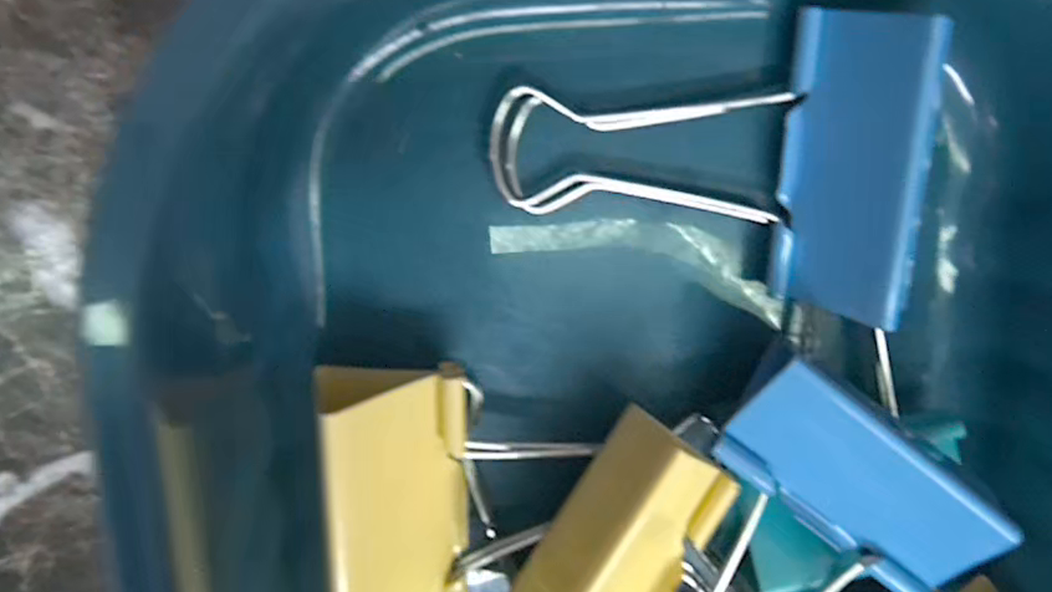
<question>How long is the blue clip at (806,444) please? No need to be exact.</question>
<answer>Somewhere around 5 centimetres.</answer>
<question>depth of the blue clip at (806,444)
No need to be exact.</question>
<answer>It's 15 centimetres away.</answer>
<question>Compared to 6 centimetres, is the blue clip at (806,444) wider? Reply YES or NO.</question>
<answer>NO.</answer>
